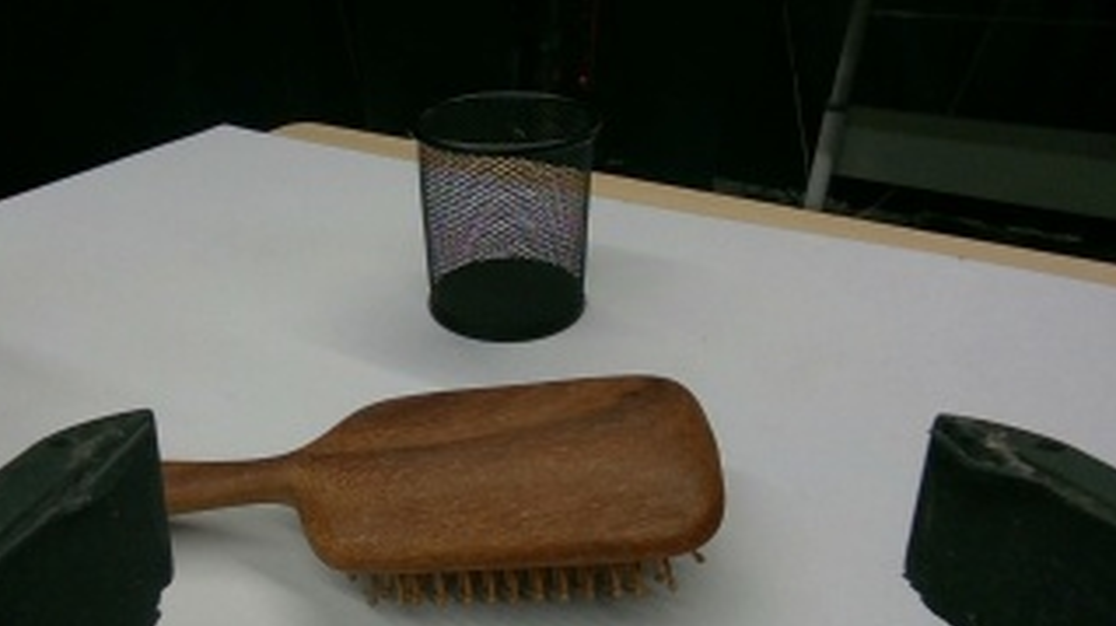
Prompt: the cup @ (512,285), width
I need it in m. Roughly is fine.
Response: Around 0.07 m across.

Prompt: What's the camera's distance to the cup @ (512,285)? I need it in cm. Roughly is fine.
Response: The camera is 36 cm from the cup @ (512,285).

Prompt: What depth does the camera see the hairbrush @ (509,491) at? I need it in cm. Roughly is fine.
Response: That's 22 cm.

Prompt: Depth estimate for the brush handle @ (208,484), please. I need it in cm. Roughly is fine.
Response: It's roughly 25 cm from the lens.

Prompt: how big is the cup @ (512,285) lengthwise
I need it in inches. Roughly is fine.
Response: That's around 5 in.

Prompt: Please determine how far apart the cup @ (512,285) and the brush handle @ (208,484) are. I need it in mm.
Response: It's about 170 mm.

